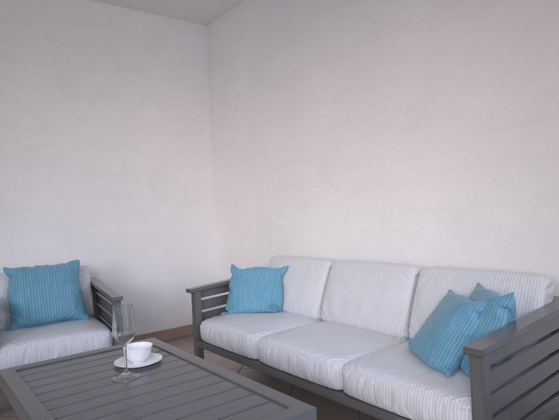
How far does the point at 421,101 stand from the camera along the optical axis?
9.08 feet

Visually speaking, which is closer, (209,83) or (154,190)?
(154,190)

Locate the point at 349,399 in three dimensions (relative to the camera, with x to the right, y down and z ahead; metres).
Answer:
(0.31, 0.85, 2.17)

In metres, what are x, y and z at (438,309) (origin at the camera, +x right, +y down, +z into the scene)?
(0.72, 0.45, 2.20)

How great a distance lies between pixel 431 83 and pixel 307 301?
1529mm

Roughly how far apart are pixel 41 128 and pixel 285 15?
2061 millimetres

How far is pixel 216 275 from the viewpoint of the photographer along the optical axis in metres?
4.62

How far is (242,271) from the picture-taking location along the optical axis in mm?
3406

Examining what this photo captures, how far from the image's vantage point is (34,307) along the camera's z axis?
3.19 metres

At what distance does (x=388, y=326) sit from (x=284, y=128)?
1.79m

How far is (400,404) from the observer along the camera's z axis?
1933mm

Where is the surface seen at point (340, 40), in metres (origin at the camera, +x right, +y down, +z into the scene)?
(0.41, -1.13, 3.25)

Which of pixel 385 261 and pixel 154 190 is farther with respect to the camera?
pixel 154 190

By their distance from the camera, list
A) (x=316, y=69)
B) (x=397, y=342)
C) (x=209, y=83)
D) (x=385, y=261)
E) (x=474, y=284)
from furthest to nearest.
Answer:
(x=209, y=83) > (x=316, y=69) > (x=385, y=261) > (x=397, y=342) > (x=474, y=284)

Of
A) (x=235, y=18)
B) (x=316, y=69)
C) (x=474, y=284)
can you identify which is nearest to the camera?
(x=474, y=284)

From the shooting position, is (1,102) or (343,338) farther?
(1,102)

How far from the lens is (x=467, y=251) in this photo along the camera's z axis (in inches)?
101

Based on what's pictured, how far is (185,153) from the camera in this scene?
14.6 feet

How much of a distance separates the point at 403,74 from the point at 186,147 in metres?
2.27

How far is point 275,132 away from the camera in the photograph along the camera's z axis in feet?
12.6

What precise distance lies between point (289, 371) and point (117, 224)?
7.26 ft

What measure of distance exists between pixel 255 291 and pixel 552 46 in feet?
7.25

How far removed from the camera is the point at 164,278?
14.1 ft
